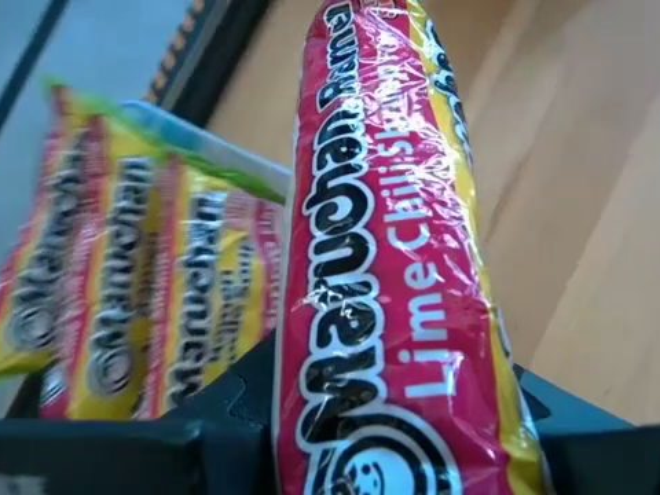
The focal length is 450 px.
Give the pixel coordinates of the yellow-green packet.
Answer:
(198, 289)

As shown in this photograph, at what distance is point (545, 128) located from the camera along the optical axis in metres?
0.26

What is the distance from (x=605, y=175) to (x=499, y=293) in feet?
0.29

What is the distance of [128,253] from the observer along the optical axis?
0.579ft

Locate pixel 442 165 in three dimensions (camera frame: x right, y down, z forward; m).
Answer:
(0.019, -0.014, 0.075)

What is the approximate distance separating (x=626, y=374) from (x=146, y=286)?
0.789ft

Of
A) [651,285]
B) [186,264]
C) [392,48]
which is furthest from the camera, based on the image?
[651,285]

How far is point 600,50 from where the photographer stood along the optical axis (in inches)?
10.41

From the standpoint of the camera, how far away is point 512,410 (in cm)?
5.7

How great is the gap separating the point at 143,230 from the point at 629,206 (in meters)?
0.25

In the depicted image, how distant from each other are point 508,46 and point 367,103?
0.780 ft

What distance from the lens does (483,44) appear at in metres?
0.28

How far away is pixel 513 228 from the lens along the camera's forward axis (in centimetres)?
25.6

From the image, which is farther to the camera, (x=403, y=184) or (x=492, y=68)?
(x=492, y=68)

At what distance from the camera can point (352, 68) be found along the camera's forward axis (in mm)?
89

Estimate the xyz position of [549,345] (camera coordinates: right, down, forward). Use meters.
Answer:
(0.118, 0.053, 0.242)

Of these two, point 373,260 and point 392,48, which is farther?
point 392,48

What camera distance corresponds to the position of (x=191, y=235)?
0.17 m
